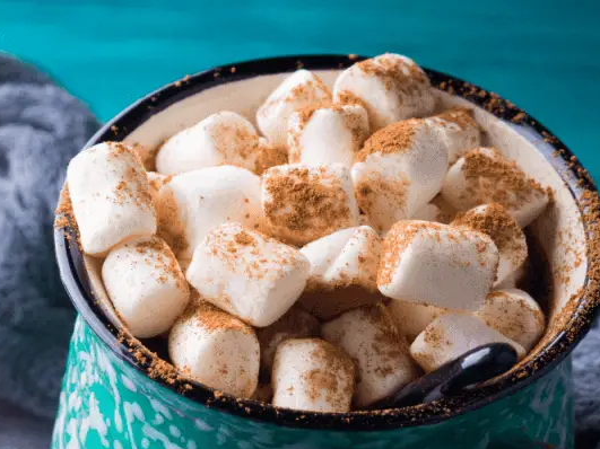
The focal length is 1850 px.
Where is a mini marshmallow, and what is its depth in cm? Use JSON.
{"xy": [248, 274], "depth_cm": 27.2}
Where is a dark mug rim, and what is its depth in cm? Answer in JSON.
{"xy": [380, 415], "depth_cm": 26.5}
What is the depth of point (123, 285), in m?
0.282
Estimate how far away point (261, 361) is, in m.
0.287
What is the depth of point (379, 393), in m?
0.280
